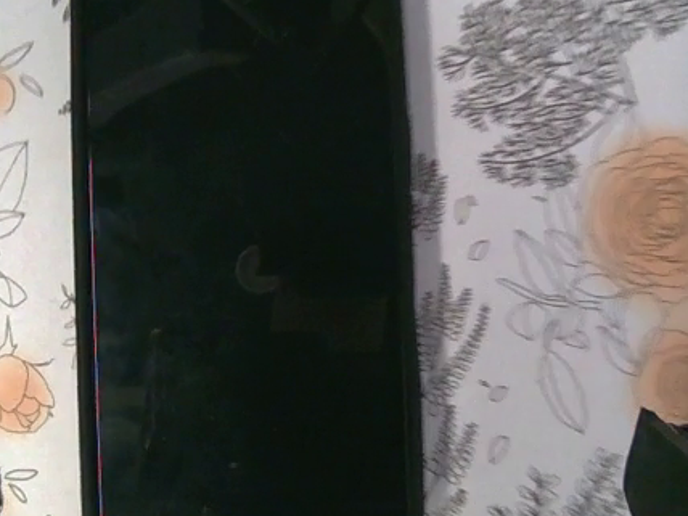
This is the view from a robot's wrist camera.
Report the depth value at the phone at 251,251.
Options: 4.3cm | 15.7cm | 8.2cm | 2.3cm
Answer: 15.7cm
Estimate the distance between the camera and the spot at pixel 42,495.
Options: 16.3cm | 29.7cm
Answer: 16.3cm
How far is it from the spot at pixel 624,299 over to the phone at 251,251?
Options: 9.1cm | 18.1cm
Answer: 9.1cm
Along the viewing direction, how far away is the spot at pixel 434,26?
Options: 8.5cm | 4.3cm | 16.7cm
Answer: 16.7cm
